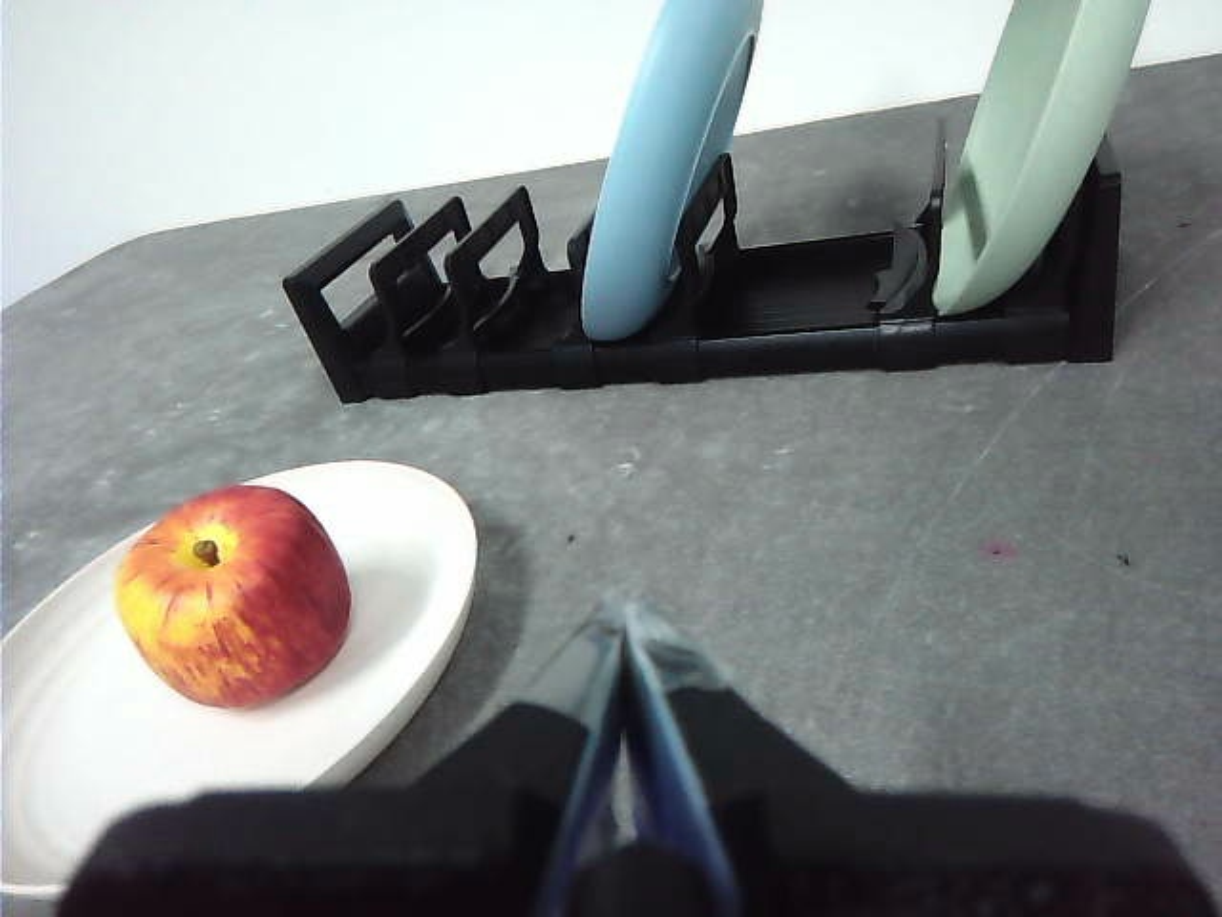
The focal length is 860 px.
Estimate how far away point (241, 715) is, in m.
0.312
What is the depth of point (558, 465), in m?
0.395
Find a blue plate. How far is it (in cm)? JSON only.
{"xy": [684, 100], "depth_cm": 33.0}
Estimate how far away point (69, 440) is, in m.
0.556
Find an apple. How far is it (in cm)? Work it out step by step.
Location: (231, 591)
Edges: (177, 509), (295, 687)
Apparent span = sqrt((295 - 177)**2 + (687 - 509)**2) = 214 px
True span ~ 7.5 cm
Distance from the camera = focal length * true span / apparent span = 860 * 7.5 / 214 = 30.1 cm
